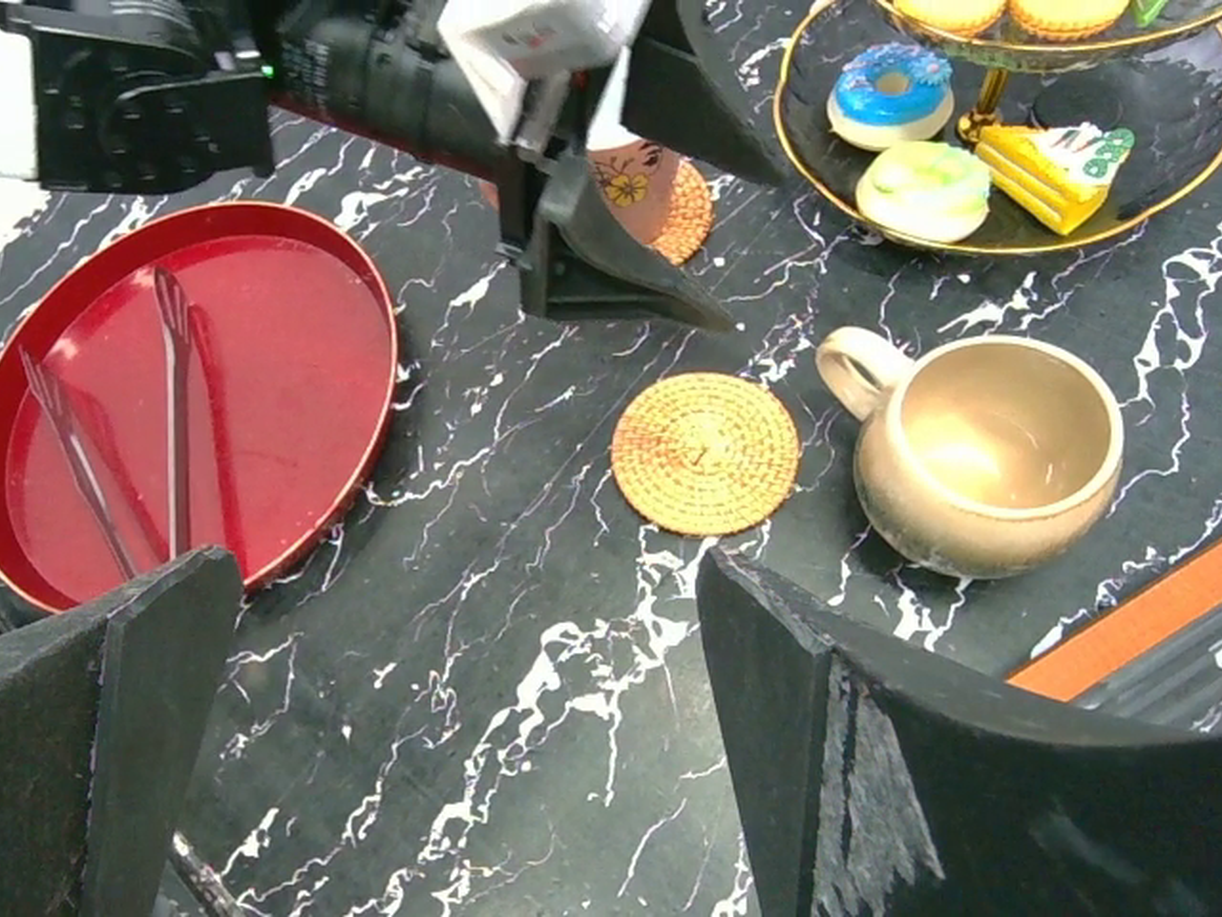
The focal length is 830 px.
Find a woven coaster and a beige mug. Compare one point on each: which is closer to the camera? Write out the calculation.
Woven coaster: pixel (703, 444), depth: about 45.2 cm
Beige mug: pixel (990, 438), depth: about 40.4 cm
Comparison: 40.4 < 45.2
Closer to the camera: beige mug
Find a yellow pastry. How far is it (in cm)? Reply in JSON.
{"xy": [1058, 163], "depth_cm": 43.7}
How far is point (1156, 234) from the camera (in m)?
0.450
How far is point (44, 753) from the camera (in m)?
0.088
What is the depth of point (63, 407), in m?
0.557
